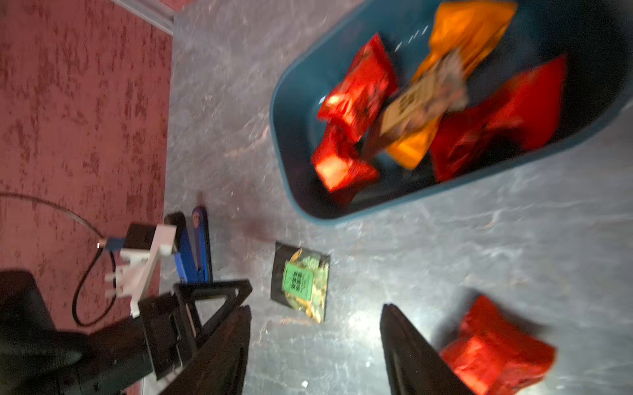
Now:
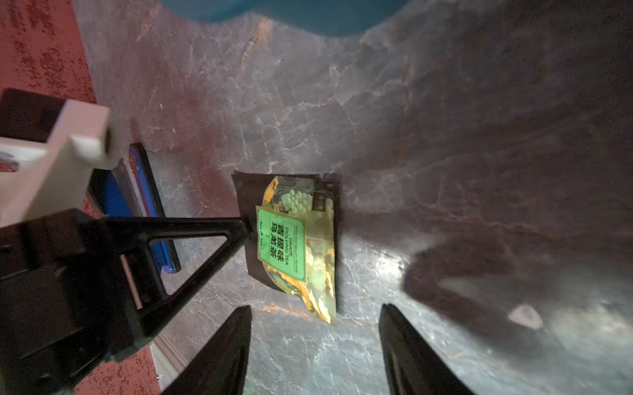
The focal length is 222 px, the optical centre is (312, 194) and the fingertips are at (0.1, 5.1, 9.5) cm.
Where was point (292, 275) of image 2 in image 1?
[303, 298]
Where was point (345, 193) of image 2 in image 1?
[333, 262]
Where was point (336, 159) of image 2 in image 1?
[332, 247]
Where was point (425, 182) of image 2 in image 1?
[364, 263]
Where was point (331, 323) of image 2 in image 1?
[320, 324]
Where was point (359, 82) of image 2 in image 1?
[342, 223]
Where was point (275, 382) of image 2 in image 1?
[278, 372]
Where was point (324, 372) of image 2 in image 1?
[313, 356]
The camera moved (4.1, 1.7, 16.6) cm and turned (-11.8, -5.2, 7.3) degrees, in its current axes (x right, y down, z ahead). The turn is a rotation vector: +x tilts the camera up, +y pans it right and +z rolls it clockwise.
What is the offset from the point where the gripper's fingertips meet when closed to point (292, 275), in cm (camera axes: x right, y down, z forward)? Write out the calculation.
Same point in image 1: (303, 298)
Lens distortion: small
With the camera's turn undone = (303, 298) rotated by (11.8, 5.2, -7.3) degrees = (333, 246)
Disparity in x = 333 - 292 = 41 px
Pixels from centre = 333 - 312 = 21 px
Depth = (focal length * move right - pixels from centre * move ahead) / disparity = (222 * 4.1 - 21 * 16.6) / 41 = (910.2 - 348.6) / 41 = 561.6 / 41 = 13.7 cm
Right of the camera: about -1.2 cm
Down from the camera: about 4.7 cm
Offset = (right, down, depth) - fingertips = (-1.2, 4.7, 13.7) - (0.1, 5.1, 9.5) = (-1.3, -0.4, 4.2) cm
Between the fingers? no
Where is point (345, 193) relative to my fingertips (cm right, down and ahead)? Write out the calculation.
Same point in image 1: (333, 262)
Lens distortion: small, but non-square pixels can throw off triangulation
Depth: about 11.3 cm
Right of the camera = (x - centre x) * depth / focal length = (345 - 312) * 11.3 / 222 = 1.7 cm
Down from the camera = (y - centre y) * depth / focal length = (193 - 194) * 11.3 / 222 = -0.1 cm
Offset = (right, down, depth) - fingertips = (1.7, -0.1, 11.3) - (0.1, 5.1, 9.5) = (1.6, -5.2, 1.8) cm
Between the fingers? no
